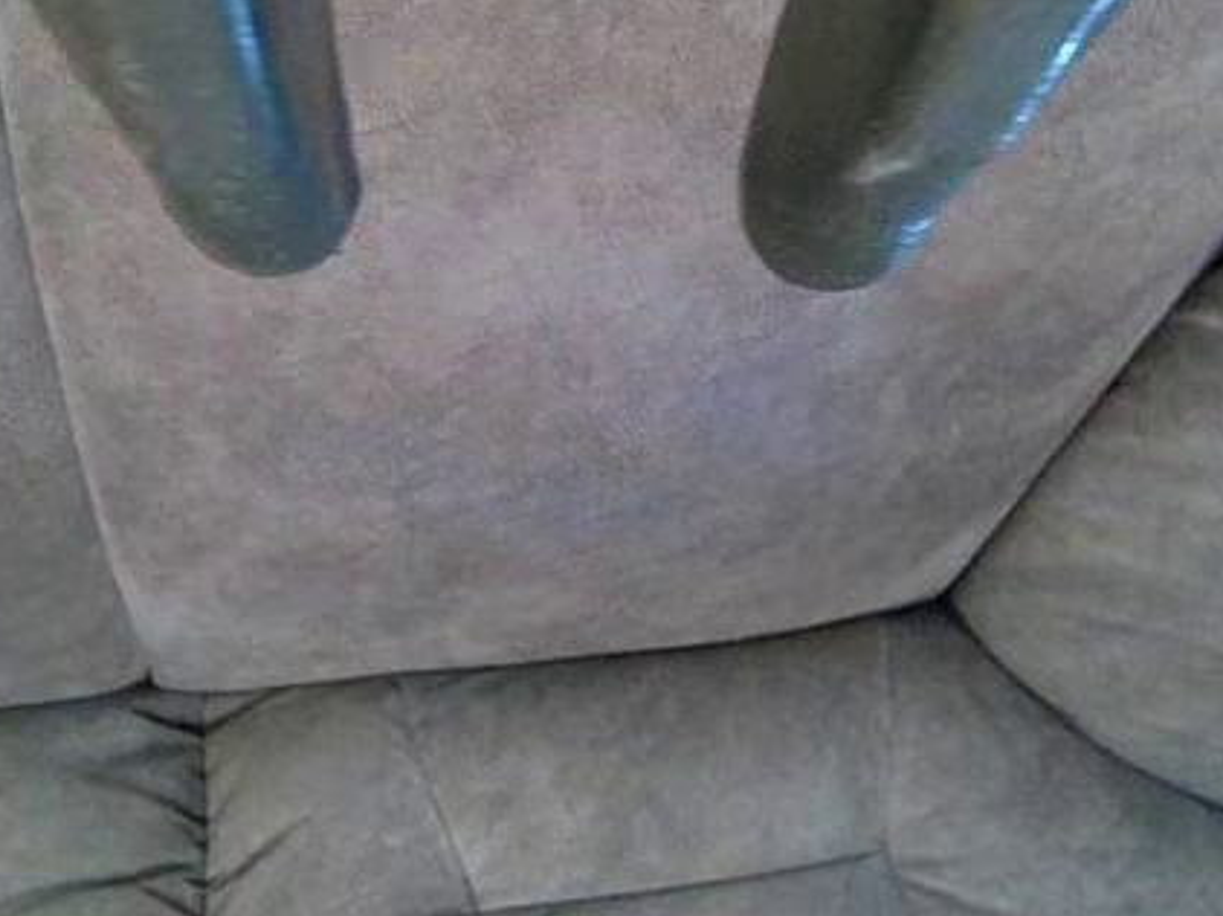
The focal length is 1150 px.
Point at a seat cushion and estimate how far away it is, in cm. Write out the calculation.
Pixel: (836, 821)
Edges: (210, 811), (1215, 811)
Span in pixels = 1215 − 210 = 1005 px
Actual span ≈ 56.5 cm
Distance = focal length × actual span / span in pixels = 1150 × 56.5 / 1005 = 64.7 cm
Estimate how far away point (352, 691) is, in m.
0.636
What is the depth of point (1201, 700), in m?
0.599
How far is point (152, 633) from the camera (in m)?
0.584
